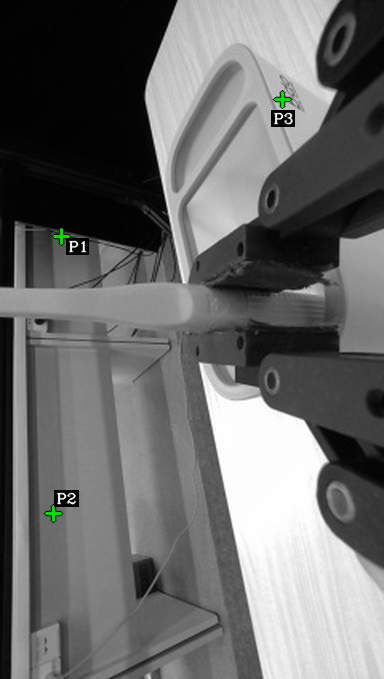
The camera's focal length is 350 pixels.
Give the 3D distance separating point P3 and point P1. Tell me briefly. They're about 169.9cm apart.
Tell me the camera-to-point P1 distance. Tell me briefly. It's about 164.7cm away.
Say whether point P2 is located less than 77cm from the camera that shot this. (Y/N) N
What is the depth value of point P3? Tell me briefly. Estimated at 13.2cm.
